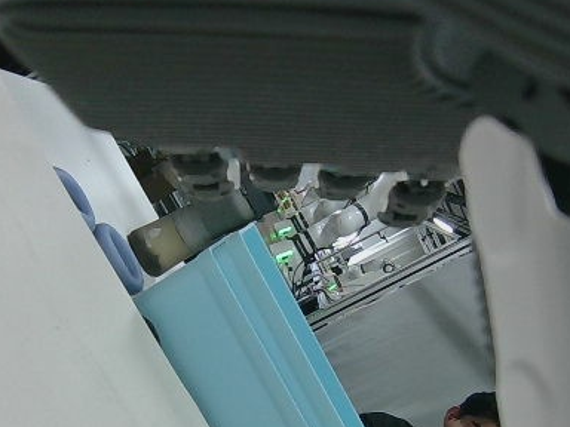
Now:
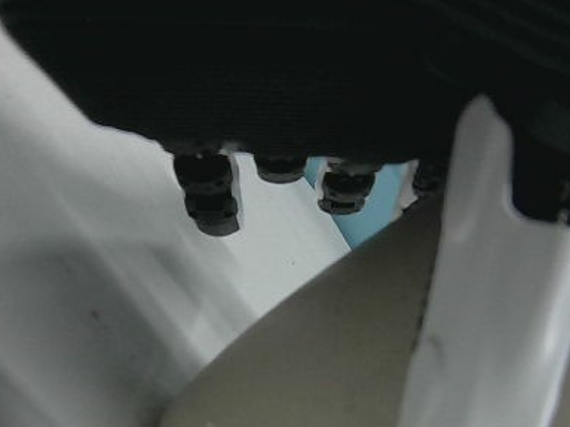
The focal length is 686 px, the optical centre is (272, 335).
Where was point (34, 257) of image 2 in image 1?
out of view
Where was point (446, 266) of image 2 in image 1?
moved
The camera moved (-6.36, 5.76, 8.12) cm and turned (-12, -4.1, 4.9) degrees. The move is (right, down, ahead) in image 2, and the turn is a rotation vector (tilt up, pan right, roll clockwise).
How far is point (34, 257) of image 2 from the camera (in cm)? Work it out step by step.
In image 1: out of view, so can't triangulate
Depth ≈ 17.2 cm
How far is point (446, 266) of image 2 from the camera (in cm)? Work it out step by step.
In image 1: it moved, so can't triangulate
Depth ≈ 8.0 cm
